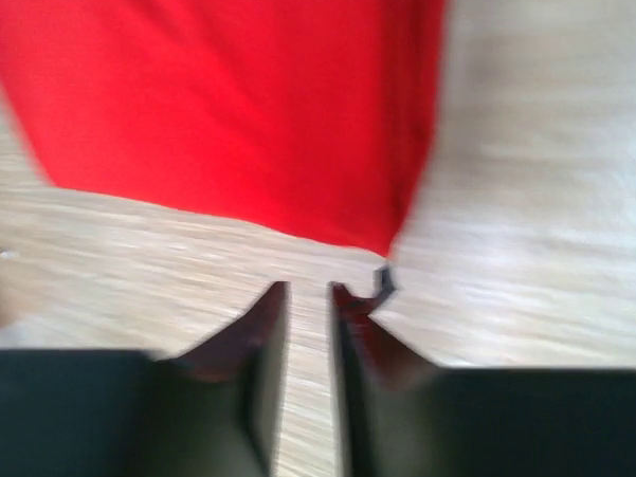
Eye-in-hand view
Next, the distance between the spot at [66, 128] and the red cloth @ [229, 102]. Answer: About 5 inches apart.
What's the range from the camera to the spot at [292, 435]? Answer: Depth: 12 inches.
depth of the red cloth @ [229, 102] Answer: It's about 8 inches away.
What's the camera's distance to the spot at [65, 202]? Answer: I'd estimate 13 inches.
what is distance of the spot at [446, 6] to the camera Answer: About 6 inches.
